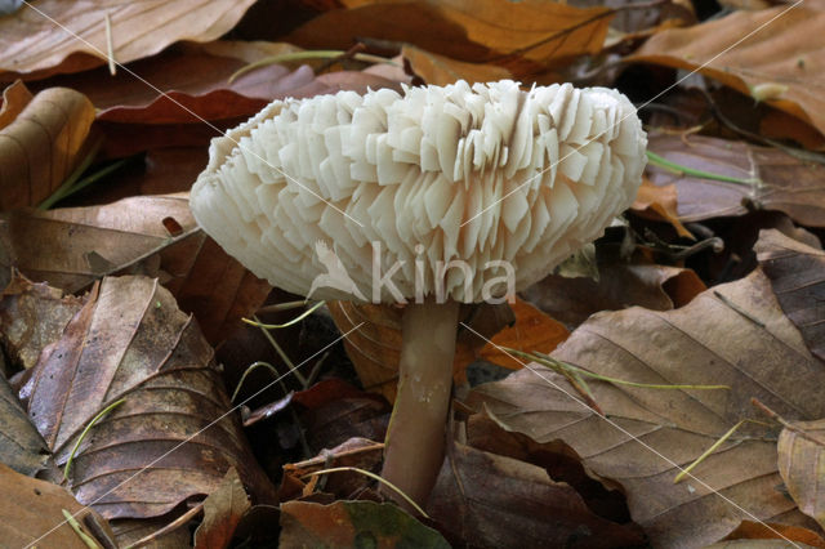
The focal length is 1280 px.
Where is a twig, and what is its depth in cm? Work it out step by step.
Location: (375, 478)
Edge pixels: (307, 473), (428, 516)
Apparent size = sqrt((428 - 307)^2 + (516 - 473)^2) = 128 px
True size: about 2.2 cm
Distance = focal length * true size / apparent size = 1280 * 2.2 / 128 = 22.0 cm
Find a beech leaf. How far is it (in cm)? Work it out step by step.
Location: (152, 413)
Edge pixels: (85, 304), (186, 498)
Apparent size = sqrt((186 - 85)^2 + (498 - 304)^2) = 219 px
True size: about 3.8 cm
Distance = focal length * true size / apparent size = 1280 * 3.8 / 219 = 22.2 cm
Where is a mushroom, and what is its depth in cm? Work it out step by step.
Location: (419, 211)
Edge pixels: (226, 250), (643, 165)
Apparent size = sqrt((643 - 226)^2 + (250 - 165)^2) = 426 px
True size: about 6.6 cm
Distance = focal length * true size / apparent size = 1280 * 6.6 / 426 = 19.8 cm
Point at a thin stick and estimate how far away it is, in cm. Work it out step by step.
Location: (603, 378)
Edge pixels: (503, 347), (727, 388)
Apparent size = sqrt((727 - 503)^2 + (388 - 347)^2) = 228 px
True size: about 4.3 cm
Distance = focal length * true size / apparent size = 1280 * 4.3 / 228 = 24.1 cm
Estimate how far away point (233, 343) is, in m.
0.26
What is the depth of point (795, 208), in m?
0.30
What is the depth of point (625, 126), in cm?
19.9
